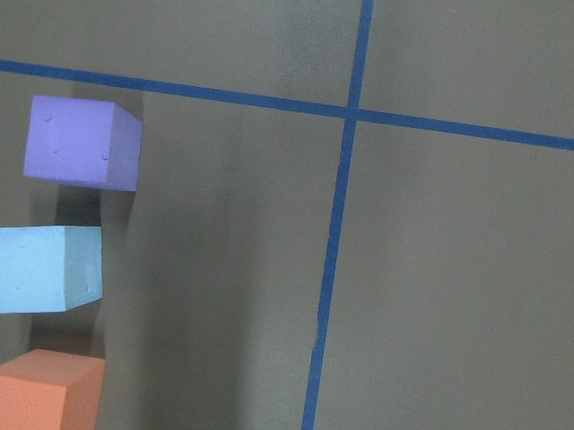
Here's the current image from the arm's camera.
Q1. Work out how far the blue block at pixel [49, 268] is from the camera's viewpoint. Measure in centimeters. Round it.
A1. Looking through the camera, the blue block at pixel [49, 268] is about 30cm away.

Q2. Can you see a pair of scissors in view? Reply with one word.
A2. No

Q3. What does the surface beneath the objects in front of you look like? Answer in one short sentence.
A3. It is a plain grey surface marked with crossing blue lines.

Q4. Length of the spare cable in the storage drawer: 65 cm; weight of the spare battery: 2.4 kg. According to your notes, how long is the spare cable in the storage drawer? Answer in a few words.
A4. 65 cm

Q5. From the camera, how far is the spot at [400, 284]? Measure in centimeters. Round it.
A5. The spot at [400, 284] sits 36cm from the camera.

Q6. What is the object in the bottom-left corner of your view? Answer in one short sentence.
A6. It is an orange block.

